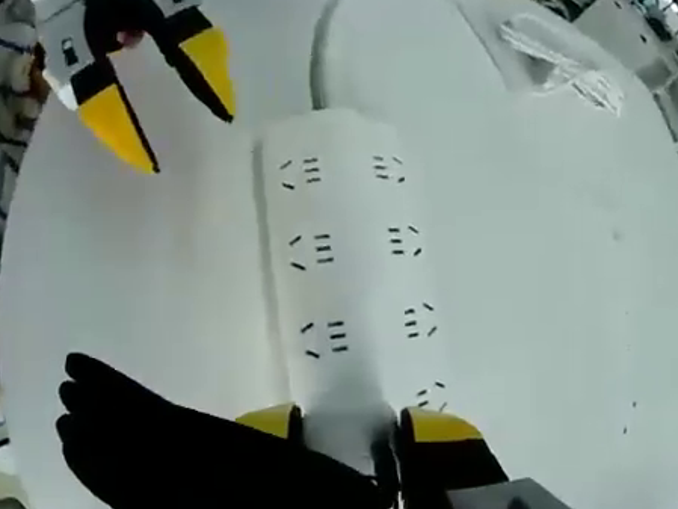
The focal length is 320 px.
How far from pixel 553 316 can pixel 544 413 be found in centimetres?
8.2

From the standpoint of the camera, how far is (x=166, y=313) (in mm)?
171

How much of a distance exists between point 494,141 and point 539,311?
0.153m

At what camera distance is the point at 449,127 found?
0.244 meters

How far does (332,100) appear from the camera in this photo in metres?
0.227

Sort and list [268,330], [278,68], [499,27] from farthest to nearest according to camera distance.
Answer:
[499,27]
[278,68]
[268,330]

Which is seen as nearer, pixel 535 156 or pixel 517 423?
pixel 517 423

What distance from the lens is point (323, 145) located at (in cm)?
17.8

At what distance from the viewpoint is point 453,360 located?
196 millimetres

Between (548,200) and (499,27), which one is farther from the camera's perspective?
(499,27)

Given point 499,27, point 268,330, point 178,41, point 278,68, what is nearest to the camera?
point 178,41

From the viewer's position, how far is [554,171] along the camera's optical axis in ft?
0.844

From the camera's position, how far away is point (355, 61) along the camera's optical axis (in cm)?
24.1

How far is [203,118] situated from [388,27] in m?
0.205

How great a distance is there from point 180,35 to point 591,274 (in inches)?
14.53

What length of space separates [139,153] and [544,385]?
30.7cm

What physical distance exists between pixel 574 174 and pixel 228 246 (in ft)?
1.097

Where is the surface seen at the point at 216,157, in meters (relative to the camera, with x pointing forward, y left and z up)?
(0.198, 0.082, 0.066)

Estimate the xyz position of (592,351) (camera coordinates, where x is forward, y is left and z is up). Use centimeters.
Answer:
(22.2, -23.9, -8.8)

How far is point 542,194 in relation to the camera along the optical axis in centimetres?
24.6

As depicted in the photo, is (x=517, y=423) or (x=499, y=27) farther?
(x=499, y=27)

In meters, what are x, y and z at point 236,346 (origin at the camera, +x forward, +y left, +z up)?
(0.176, 0.061, -0.053)

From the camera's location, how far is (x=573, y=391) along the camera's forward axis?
0.683ft
